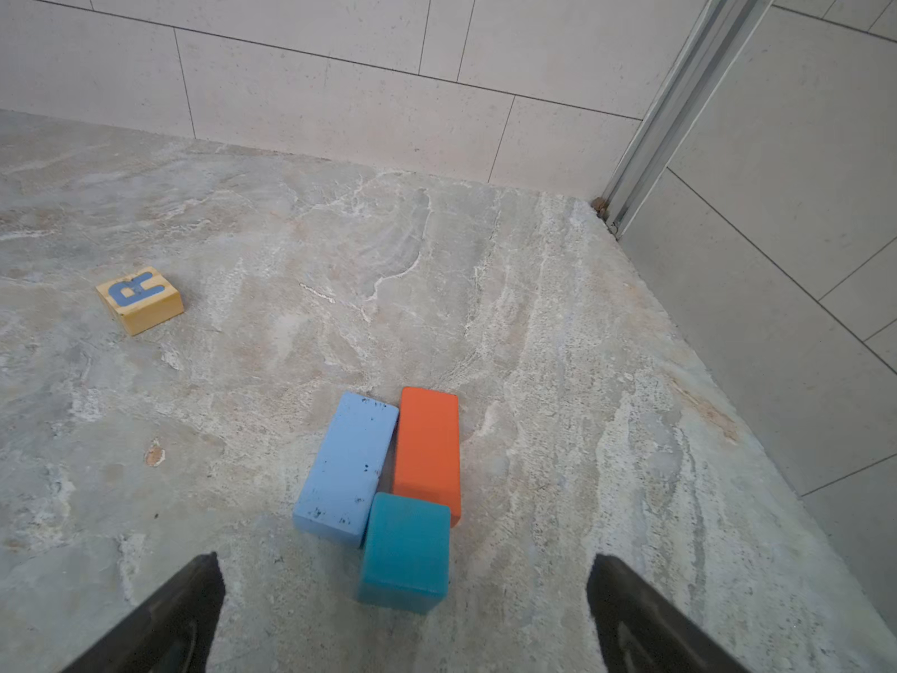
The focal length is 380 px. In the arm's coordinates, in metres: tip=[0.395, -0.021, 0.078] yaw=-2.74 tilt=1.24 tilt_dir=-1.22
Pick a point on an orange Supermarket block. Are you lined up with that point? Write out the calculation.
Orange Supermarket block: at (426, 454)
Where the gripper would land if it went straight down: (369, 638)
Gap right in the picture ≈ 0.022 m
Gap up in the picture ≈ 0.065 m
Picture right, in the arm's axes = (cos(yaw), sin(yaw)) = (cos(-2.74), sin(-2.74)) = (-0.920, -0.391)
Picture up, in the arm's axes = (-sin(yaw), cos(yaw)) = (0.391, -0.920)
Move = gap right × picture right + gap up × picture up = 0.022 × (-0.920, -0.391) + 0.065 × (0.391, -0.920) = (0.005, -0.068) m
Target = tip + move = (0.395, -0.021) + (0.005, -0.068) = (0.400, -0.089) m
Length of the move = √(0.005² + (-0.068)²) = 0.068 m
Lined up (within 0.02 m)? 0.068 ≥ 0.02, so no
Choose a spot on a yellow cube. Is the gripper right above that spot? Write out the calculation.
Yellow cube: at (142, 300)
Where the gripper would land if it went straight down: (369, 638)
Gap right in the picture ≈ -0.131 m
Gap up in the picture ≈ 0.137 m
Picture right, in the arm's axes = (cos(yaw), sin(yaw)) = (cos(-2.74), sin(-2.74)) = (-0.920, -0.391)
Picture up, in the arm's axes = (-sin(yaw), cos(yaw)) = (0.391, -0.920)
Move = gap right × picture right + gap up × picture up = -0.131 × (-0.920, -0.391) + 0.137 × (0.391, -0.920) = (0.174, -0.075) m
Target = tip + move = (0.395, -0.021) + (0.174, -0.075) = (0.569, -0.096) m
Length of the move = √(0.174² + (-0.075)²) = 0.189 m
Lined up (within 0.02 m)? 0.189 ≥ 0.02, so no
